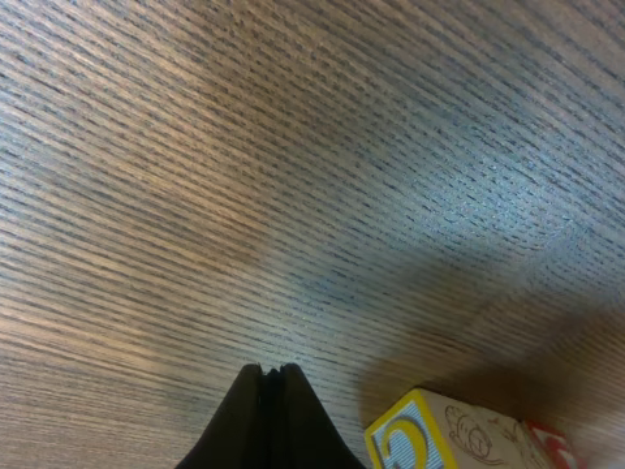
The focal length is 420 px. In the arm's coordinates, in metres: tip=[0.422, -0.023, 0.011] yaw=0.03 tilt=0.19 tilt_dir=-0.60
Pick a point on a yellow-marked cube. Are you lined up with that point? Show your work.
Yellow-marked cube: pixel (435, 431)
Going straight down, the gripper lands at: (259, 313)
Gap right in the picture ≈ 0.051 m
Gap up in the picture ≈ -0.040 m
Picture right, in the arm's axes = (cos(yaw), sin(yaw)) = (cos(0.03), sin(0.03)) = (1.000, 0.030)
Picture up, in the arm's axes = (-sin(yaw), cos(yaw)) = (-0.030, 1.000)
Move = gap right * picture right + gap up * picture up = 0.051 * (1.000, 0.030) + (-0.040) * (-0.030, 1.000) = (0.052, -0.038) m
Goal = tip + move = (0.422, -0.023) + (0.052, -0.038) = (0.474, -0.061) m
Distance to move = sqrt(0.052^2 + (-0.038)^2) = 0.064 m
Lined up (within 0.02 m)? 0.064 >= 0.02, so no
